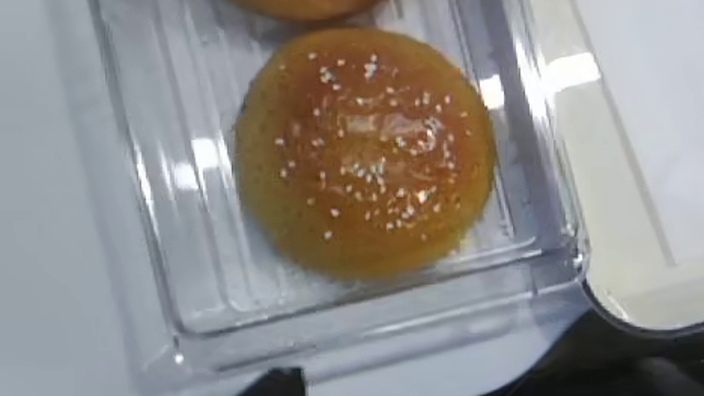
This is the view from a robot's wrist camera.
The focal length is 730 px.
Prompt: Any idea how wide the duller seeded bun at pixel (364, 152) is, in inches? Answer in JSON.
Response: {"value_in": 3.5}

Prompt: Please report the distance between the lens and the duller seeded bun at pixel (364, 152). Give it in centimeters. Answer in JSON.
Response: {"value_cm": 22.0}

